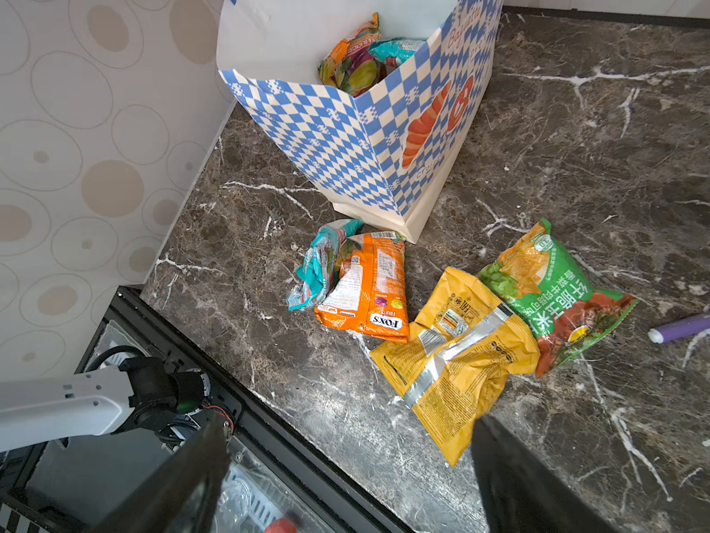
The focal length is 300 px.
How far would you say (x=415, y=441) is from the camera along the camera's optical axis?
397 millimetres

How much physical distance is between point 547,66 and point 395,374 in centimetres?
47.4

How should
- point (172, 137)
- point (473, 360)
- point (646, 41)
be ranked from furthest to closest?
point (172, 137) → point (646, 41) → point (473, 360)

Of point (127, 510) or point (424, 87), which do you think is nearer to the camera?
point (127, 510)

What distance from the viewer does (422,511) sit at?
1.242 feet

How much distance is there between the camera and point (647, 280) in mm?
355

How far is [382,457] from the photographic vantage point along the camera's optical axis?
1.332 ft

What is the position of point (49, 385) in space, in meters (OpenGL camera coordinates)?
(-0.334, -0.121, -0.320)

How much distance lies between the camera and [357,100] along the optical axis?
20.1 cm

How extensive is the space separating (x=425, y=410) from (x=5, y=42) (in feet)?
2.366

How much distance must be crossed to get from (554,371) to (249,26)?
0.512 m

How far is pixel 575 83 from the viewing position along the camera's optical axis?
16.87 inches

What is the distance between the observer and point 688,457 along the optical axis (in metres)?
0.313

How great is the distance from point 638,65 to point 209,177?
2.399 ft

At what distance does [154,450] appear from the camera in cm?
52.3

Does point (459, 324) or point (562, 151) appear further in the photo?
point (562, 151)

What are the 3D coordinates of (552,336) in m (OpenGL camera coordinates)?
(0.218, -0.072, -0.333)
